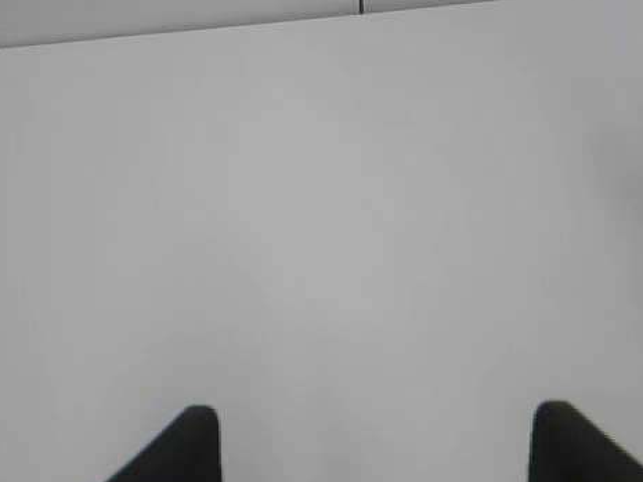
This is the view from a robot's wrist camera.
Between the point at x=356, y=35 and the point at x=0, y=424, the one closer to the camera is the point at x=0, y=424.
Relative to the camera, the point at x=282, y=28 is deeper than the point at x=226, y=373 by 11.3 inches.
The direct distance between the point at x=233, y=439 and the point at x=260, y=11 works out to 17.9 inches.
